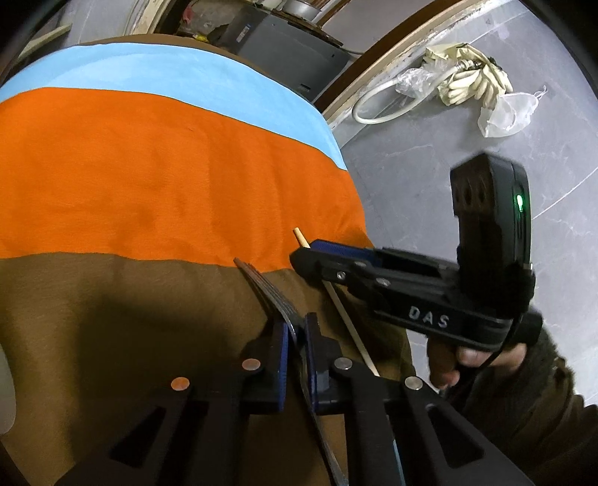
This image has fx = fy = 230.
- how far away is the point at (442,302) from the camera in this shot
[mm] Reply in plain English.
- The point at (442,302) lies at roughly 87 millimeters from the camera.
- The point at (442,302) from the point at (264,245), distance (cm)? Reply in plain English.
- The vector from the point at (442,302) to the point at (264,245) has a length of 10.7 centimeters.
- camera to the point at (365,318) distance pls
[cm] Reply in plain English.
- The camera is separated from the point at (365,318) by 17.0 centimeters.
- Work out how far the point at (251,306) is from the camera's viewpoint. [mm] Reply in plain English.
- From the lens, the point at (251,306) is about 119 millimeters away.
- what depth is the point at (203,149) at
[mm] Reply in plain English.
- The point at (203,149) sits 144 millimeters from the camera.
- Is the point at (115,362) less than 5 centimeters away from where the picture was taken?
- nope
